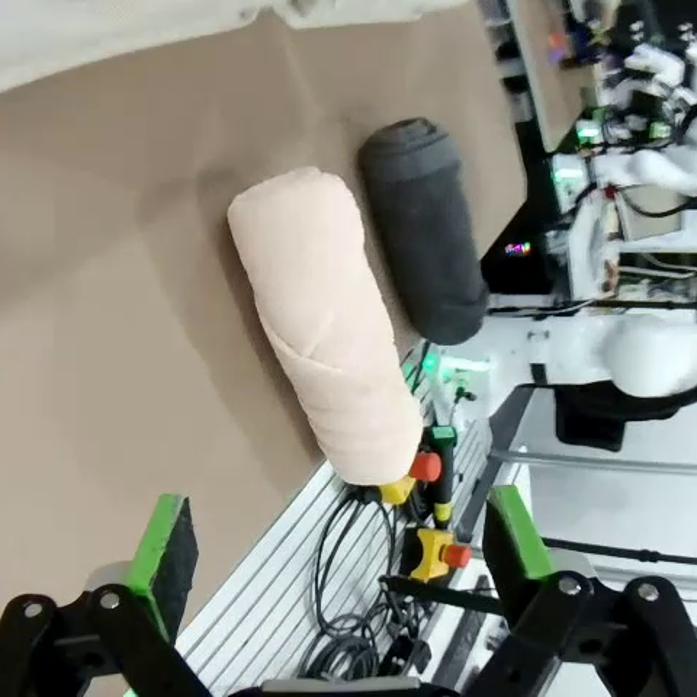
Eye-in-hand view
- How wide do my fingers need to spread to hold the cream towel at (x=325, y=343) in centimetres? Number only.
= 7.7
